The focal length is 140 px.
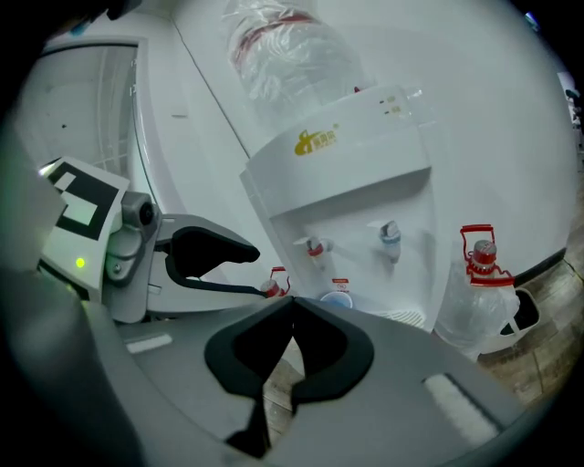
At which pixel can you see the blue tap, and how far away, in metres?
(391, 233), 0.144 metres

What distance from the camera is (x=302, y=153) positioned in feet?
0.529

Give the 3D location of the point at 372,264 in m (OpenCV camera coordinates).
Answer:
(0.141, 0.060, 0.225)

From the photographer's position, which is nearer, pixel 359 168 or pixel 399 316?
pixel 359 168

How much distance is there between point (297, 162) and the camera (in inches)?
6.66

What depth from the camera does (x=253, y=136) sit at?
0.442 metres

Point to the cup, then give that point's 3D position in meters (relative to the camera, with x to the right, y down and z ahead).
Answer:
[337, 299], at (0.100, 0.160, 0.293)

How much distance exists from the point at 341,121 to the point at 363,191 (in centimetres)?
9.4

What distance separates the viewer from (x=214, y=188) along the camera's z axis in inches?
24.37

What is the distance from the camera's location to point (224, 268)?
23.05 inches

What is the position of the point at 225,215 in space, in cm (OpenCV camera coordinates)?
(-34.2, -7.5, 64.8)

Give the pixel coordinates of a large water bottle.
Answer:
(478, 282)

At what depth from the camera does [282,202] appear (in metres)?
0.207

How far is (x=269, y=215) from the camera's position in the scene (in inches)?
9.09

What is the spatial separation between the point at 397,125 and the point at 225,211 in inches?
28.01

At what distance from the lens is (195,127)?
52.8 cm

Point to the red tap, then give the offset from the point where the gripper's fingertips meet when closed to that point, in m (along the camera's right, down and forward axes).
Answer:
[316,245], offset (0.040, -0.030, 0.097)

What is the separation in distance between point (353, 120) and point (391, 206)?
12.3cm

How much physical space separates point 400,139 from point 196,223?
0.757 feet

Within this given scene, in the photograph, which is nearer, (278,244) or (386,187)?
(386,187)

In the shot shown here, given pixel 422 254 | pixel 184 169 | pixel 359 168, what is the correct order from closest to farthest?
pixel 359 168, pixel 422 254, pixel 184 169
